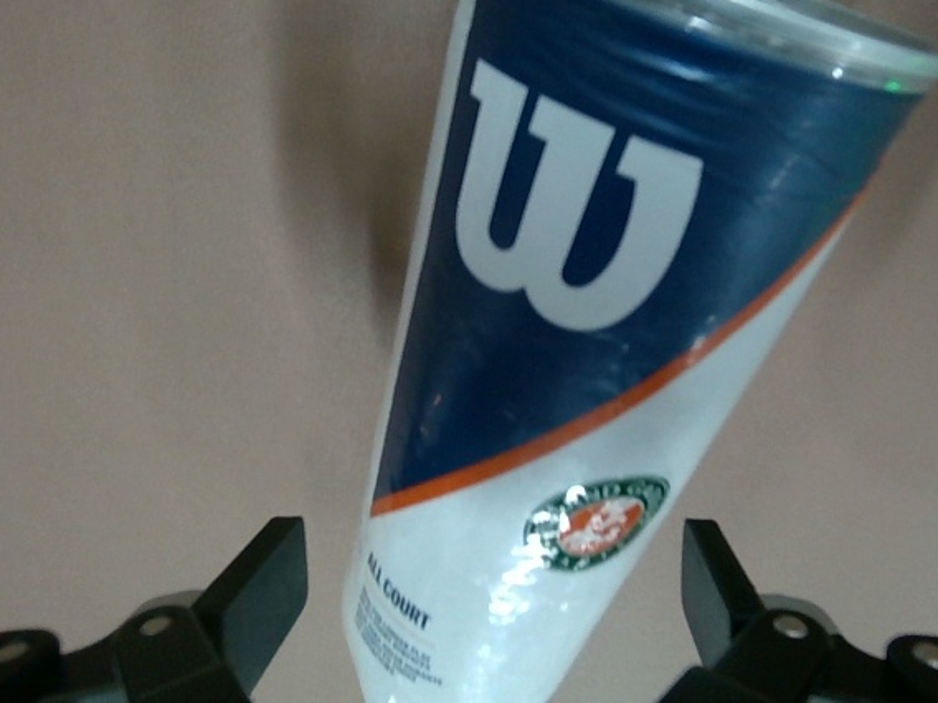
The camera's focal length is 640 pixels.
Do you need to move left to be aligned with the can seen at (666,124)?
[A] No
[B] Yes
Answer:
[A]
